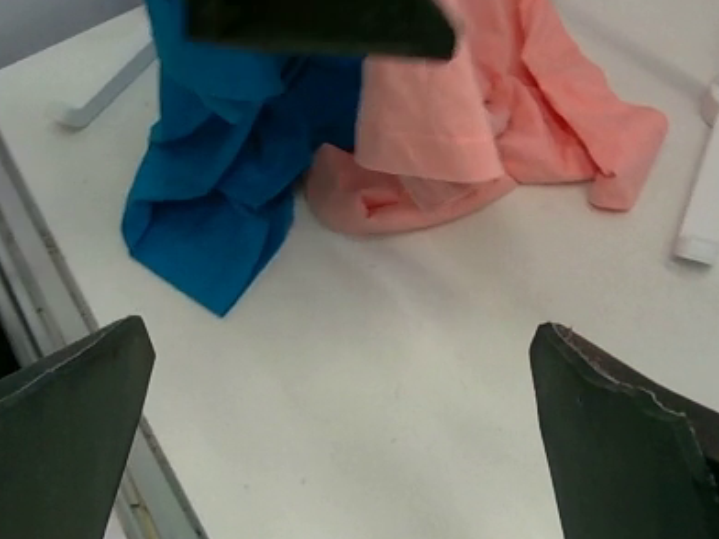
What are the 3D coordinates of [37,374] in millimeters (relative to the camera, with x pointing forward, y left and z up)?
(111, 49, -16)

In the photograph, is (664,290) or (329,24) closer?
(329,24)

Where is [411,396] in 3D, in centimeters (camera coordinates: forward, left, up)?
(50.7, -3.7, -8.9)

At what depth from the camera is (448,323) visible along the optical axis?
0.537 m

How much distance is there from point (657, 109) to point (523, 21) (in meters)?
0.153

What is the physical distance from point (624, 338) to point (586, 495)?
427mm

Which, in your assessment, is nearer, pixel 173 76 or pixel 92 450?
pixel 92 450

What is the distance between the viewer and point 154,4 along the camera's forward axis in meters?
0.396

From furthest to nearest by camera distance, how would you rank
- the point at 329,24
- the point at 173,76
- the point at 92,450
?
the point at 173,76 → the point at 329,24 → the point at 92,450

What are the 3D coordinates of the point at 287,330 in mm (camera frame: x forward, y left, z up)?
(547, 55, -46)

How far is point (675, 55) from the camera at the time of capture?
2.210 ft

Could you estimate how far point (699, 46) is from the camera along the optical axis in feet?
2.221

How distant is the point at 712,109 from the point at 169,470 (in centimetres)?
52.9

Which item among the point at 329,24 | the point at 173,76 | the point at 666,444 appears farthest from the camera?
the point at 173,76

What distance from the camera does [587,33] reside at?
70.3cm

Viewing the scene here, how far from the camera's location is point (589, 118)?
592 millimetres

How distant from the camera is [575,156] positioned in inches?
23.21

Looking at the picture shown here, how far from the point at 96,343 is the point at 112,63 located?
0.693 meters

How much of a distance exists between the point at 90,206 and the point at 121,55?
20.1 centimetres

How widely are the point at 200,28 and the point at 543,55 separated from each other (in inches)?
18.42

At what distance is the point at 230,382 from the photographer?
0.527m

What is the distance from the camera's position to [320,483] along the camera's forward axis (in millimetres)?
478

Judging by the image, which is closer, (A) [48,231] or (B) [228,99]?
(B) [228,99]
